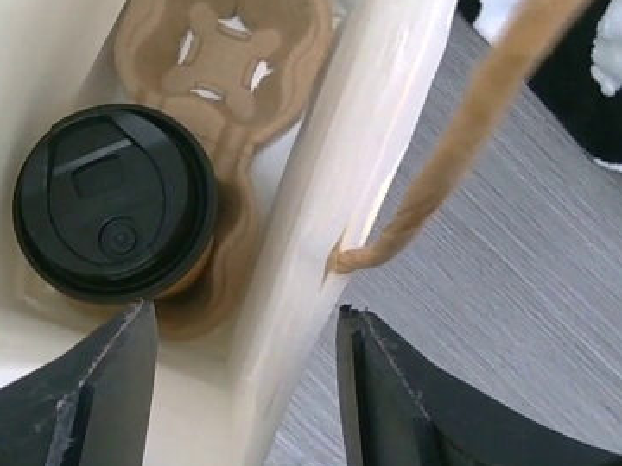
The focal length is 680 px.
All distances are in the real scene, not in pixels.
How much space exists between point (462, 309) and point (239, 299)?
5.60 inches

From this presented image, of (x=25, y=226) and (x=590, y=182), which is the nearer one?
(x=25, y=226)

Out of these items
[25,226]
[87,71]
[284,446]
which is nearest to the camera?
[25,226]

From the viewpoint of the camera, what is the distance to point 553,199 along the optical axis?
0.429 m

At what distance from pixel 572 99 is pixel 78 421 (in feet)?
1.314

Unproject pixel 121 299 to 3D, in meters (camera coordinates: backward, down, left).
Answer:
(-0.282, 0.028, 0.080)

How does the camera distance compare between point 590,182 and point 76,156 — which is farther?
point 590,182

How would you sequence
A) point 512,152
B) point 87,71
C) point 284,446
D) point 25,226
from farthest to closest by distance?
point 512,152 → point 284,446 → point 87,71 → point 25,226

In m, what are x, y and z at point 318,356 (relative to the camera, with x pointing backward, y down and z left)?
(-0.402, 0.073, -0.004)

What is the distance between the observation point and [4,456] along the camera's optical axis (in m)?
0.062

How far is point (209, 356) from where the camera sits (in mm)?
355

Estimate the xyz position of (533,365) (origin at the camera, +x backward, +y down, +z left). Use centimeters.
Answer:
(-42.4, 8.1, -13.6)

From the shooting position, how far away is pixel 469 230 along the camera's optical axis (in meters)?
0.419

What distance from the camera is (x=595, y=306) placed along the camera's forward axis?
16.99 inches

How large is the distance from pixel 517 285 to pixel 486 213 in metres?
0.049

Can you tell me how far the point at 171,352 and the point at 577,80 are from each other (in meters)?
0.288

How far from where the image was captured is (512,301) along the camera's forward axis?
0.423 metres

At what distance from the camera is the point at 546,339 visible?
426 millimetres

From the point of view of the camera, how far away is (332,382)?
0.402 meters

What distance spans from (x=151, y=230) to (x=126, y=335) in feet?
0.548

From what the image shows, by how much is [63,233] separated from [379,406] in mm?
200

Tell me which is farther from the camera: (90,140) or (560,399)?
(560,399)

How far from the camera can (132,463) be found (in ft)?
0.389
